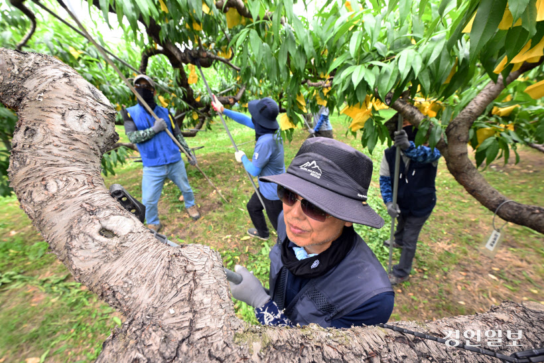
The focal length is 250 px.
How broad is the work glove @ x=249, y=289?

Around 3.8 inches across.

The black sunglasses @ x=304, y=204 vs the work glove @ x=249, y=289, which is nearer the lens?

That would be the black sunglasses.

